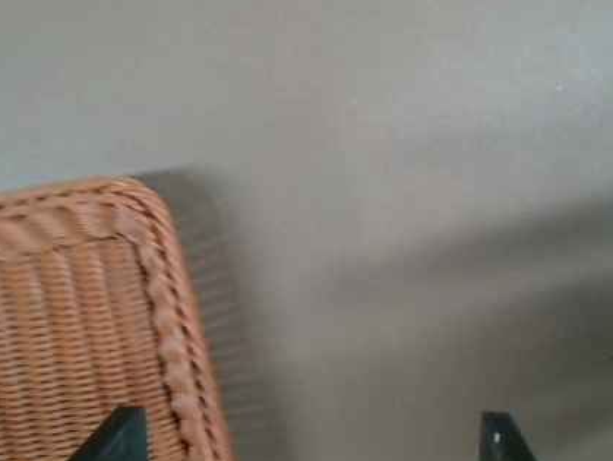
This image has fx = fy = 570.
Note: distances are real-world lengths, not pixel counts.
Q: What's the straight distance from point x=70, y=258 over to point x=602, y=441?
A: 40.9 cm
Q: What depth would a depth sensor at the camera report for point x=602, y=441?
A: 42.0 cm
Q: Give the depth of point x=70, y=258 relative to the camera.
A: 38.1 cm
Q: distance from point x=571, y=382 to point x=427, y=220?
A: 16.8 cm
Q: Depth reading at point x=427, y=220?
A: 40.0 cm
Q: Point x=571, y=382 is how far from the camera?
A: 41.5 cm
